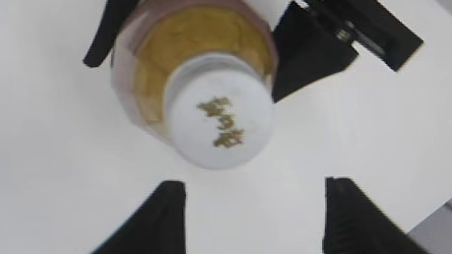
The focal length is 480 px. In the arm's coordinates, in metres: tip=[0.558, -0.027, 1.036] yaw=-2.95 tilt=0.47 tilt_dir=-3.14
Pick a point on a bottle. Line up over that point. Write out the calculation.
Bottle: pixel (159, 47)
Spot straight below the gripper: (204, 149)
Gap right in the image ≈ 0.004 m
Gap up in the image ≈ 0.015 m
Image right, in the arm's axes = (cos(yaw), sin(yaw)) = (cos(-2.95), sin(-2.95)) = (-0.982, -0.190)
Image up, in the arm's axes = (-sin(yaw), cos(yaw)) = (0.190, -0.982)
Move = gap right × image right + gap up × image up = 0.004 × (-0.982, -0.190) + 0.015 × (0.190, -0.982) = (-0.001, -0.015) m
Goal = tip + move = (0.558, -0.027) + (-0.001, -0.015) = (0.557, -0.042) m
Length of the move = √((-0.001)² + (-0.015)²) = 0.015 m
Lined up to begin with (within 0.02 m)? 0.015 < 0.02, so yes
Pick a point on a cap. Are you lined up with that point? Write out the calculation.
Cap: pixel (219, 120)
Spot straight below the gripper: (204, 149)
Gap right in the image ≈ 0.006 m
Gap up in the image ≈ 0.009 m
Image right, in the arm's axes = (cos(yaw), sin(yaw)) = (cos(-2.95), sin(-2.95)) = (-0.982, -0.190)
Image up, in the arm's axes = (-sin(yaw), cos(yaw)) = (0.190, -0.982)
Move = gap right × image right + gap up × image up = 0.006 × (-0.982, -0.190) + 0.009 × (0.190, -0.982) = (-0.004, -0.010) m
Goal = tip + move = (0.558, -0.027) + (-0.004, -0.010) = (0.554, -0.037) m
Length of the move = √((-0.004)² + (-0.010)²) = 0.011 m
Lined up (within 0.02 m)? 0.011 < 0.02, so yes
